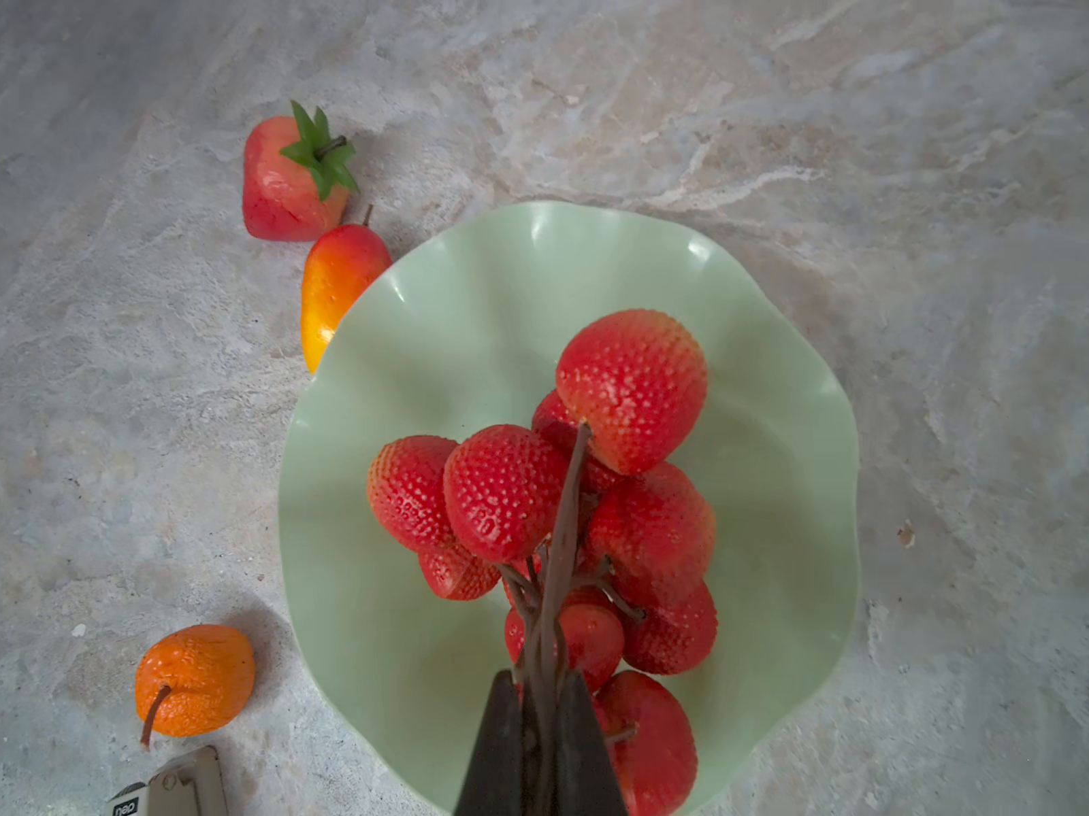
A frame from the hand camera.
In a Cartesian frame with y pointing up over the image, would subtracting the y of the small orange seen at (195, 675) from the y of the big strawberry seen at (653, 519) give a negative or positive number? positive
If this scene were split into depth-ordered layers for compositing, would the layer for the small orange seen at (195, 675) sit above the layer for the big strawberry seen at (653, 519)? no
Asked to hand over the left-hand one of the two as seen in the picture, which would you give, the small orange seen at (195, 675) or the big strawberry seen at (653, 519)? the small orange
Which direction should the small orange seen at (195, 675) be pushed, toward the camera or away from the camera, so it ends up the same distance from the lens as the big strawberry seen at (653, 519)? toward the camera
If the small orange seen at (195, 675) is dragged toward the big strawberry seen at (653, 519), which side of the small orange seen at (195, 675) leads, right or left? right
